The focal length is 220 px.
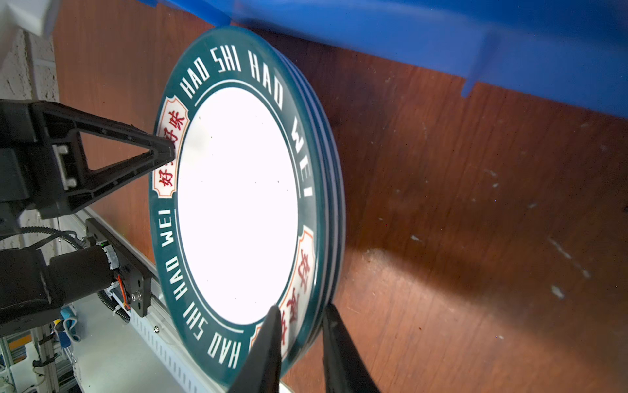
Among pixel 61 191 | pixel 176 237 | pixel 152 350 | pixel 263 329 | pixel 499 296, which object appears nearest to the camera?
pixel 263 329

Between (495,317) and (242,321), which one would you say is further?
(242,321)

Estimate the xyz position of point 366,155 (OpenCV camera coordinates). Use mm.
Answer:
(38, -20, 128)

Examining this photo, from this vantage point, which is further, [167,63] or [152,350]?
[152,350]

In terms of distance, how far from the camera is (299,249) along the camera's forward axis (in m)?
0.090

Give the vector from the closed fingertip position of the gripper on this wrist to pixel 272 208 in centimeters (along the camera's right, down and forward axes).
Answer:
(-1.7, -4.1, 4.2)

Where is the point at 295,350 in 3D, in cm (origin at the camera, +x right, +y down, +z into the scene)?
(-0.3, 6.1, 9.0)

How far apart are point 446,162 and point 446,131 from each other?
0.046 ft

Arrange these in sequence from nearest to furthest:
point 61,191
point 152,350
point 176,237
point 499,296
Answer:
point 499,296 → point 61,191 → point 176,237 → point 152,350

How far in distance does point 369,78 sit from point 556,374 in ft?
0.512

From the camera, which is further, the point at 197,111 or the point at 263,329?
the point at 197,111

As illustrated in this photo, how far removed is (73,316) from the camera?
0.515m

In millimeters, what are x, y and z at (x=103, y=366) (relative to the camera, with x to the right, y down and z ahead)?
(-424, 352, 470)

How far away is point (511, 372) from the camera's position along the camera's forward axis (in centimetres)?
10.5

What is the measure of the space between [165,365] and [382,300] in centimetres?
33.4

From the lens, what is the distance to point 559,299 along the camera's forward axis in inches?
3.69

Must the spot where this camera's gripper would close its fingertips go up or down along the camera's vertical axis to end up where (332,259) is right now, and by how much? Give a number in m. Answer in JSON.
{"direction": "up", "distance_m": 0.026}

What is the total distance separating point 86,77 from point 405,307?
481 mm

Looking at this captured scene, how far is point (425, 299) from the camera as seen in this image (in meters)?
0.121

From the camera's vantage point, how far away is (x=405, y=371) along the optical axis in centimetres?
13.2

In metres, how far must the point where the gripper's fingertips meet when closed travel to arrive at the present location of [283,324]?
0.011

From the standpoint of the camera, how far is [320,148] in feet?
0.270

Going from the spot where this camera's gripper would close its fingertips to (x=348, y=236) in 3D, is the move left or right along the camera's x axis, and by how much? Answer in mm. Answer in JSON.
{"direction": "right", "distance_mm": 31}

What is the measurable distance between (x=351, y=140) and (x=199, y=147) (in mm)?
121

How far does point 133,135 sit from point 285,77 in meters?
0.146

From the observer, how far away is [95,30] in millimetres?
288

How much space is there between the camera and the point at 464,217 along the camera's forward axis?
10.7 cm
